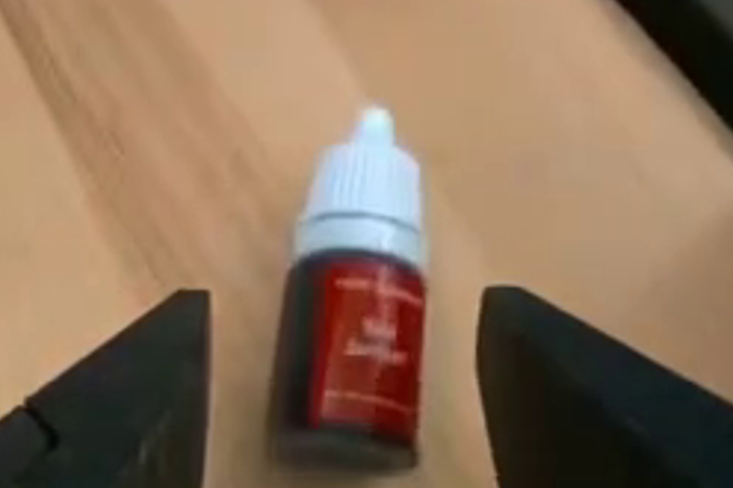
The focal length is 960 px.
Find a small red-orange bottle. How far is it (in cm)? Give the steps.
Location: (347, 383)
Edge pixels: (288, 281), (423, 293)
Size in pixels = sqrt((423 - 288)^2 + (293 - 281)^2) = 136 px
Physical size ≈ 1.8 cm
Depth = focal length * physical size / size in pixels = 960 * 1.8 / 136 = 12.7 cm
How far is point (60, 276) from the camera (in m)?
0.142
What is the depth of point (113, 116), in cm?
15.5
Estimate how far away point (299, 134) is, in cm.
15.6
